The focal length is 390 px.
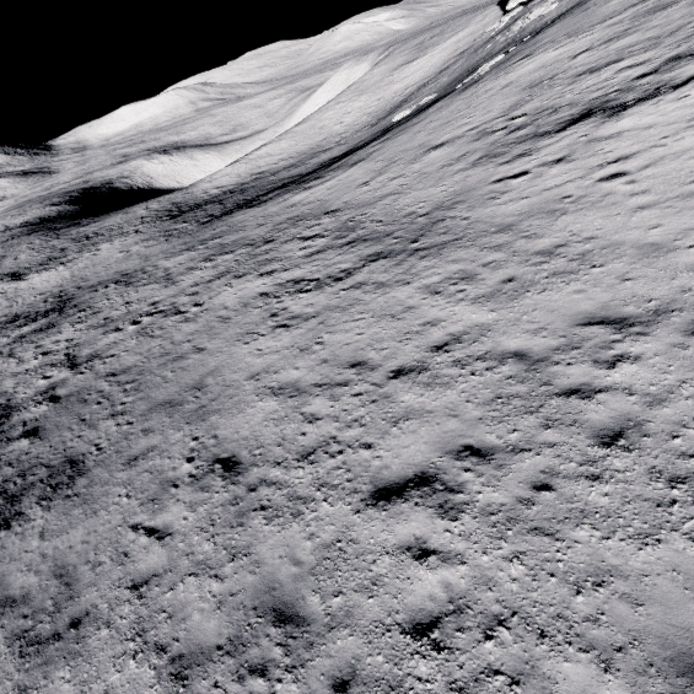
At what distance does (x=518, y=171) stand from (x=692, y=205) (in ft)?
20.6

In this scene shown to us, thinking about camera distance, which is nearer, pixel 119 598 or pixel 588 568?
pixel 588 568

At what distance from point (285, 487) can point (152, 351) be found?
10914 mm

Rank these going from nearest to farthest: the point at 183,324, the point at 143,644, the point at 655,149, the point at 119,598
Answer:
the point at 143,644 → the point at 119,598 → the point at 655,149 → the point at 183,324

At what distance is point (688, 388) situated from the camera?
6666 mm

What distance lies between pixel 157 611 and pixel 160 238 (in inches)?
1468

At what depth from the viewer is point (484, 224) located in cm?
1314

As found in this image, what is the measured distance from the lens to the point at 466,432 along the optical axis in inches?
307

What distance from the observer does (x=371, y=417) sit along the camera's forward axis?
909 cm

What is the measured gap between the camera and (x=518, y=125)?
1739 cm

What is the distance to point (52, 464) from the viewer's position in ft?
41.4

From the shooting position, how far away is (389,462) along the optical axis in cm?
801

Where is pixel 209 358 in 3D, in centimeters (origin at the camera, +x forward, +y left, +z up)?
(1434, 504, -37)

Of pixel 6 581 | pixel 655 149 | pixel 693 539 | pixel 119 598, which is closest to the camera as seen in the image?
pixel 693 539

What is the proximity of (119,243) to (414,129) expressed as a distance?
34.5m

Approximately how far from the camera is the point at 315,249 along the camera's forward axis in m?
18.1

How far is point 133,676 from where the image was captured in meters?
6.82

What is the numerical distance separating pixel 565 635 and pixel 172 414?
11.1 meters

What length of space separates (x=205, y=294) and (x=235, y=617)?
15551mm

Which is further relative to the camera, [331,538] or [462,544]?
[331,538]

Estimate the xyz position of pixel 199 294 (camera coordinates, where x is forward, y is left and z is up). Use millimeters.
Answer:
(20002, 7591, 2755)

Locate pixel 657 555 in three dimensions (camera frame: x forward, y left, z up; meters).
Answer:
(5.32, -4.05, -2.71)

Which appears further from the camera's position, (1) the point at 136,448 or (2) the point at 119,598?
(1) the point at 136,448
